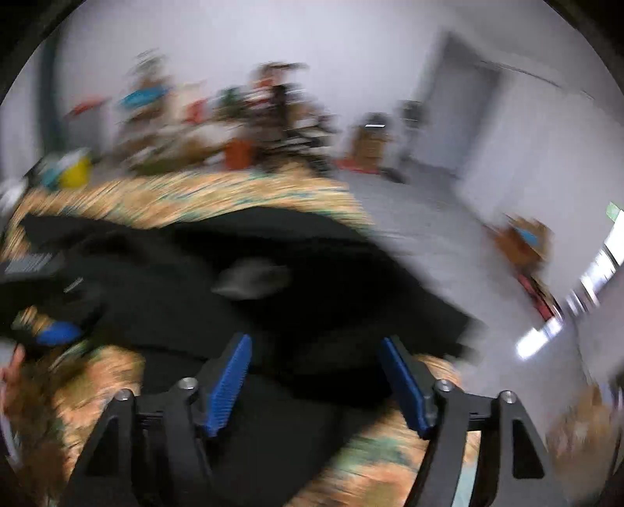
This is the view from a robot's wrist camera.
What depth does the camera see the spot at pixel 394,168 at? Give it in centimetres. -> 283.6 centimetres
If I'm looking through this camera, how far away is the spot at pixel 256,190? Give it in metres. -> 0.427 metres
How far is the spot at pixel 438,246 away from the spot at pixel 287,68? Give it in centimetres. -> 186.0 centimetres
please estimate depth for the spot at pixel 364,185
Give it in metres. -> 2.217 metres
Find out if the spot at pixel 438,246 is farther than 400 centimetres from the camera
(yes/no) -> No
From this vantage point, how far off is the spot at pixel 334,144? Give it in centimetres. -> 242.3 centimetres
